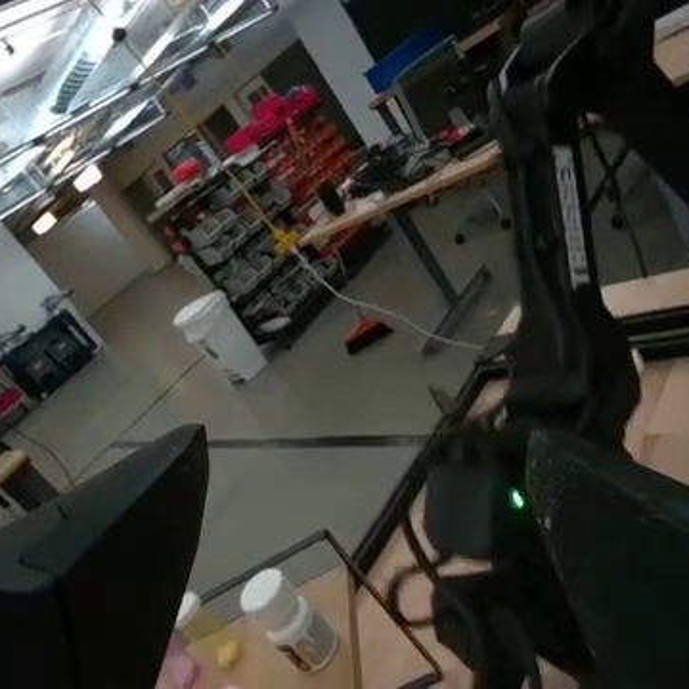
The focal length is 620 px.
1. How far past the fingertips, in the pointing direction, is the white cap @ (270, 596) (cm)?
21.5 centimeters.
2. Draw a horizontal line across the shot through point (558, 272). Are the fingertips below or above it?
Below.
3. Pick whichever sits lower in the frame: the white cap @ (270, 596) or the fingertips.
The white cap @ (270, 596).
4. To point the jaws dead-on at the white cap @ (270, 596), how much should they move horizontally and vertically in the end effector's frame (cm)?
4.4 centimeters to the left, 22.2 centimeters down.
